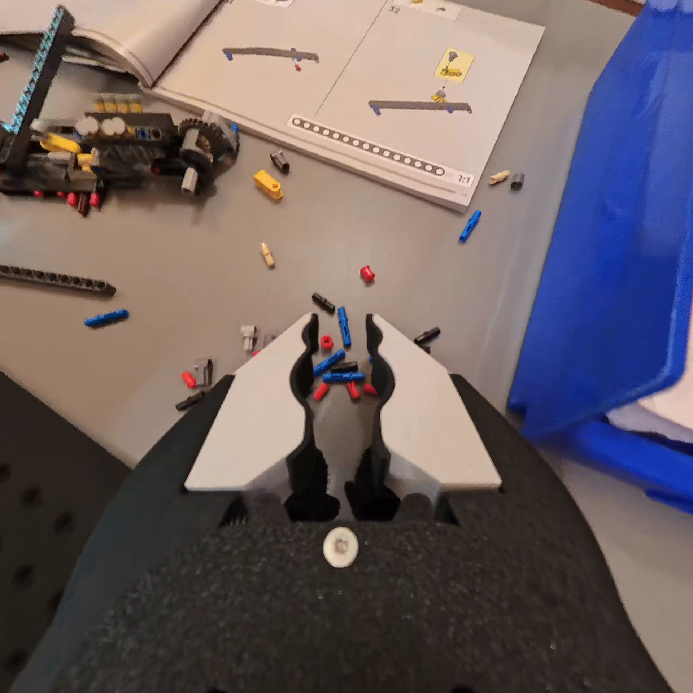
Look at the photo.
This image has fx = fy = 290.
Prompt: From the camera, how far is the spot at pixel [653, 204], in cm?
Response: 9.9 cm

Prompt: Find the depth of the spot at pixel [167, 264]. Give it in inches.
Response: 7.6 in

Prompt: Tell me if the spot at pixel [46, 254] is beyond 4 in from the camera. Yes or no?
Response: Yes

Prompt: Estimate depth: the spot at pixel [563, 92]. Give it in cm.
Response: 22.8 cm

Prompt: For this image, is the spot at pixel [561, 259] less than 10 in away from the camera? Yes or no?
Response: Yes

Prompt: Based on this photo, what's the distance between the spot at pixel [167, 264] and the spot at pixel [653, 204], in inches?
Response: 9.6 in

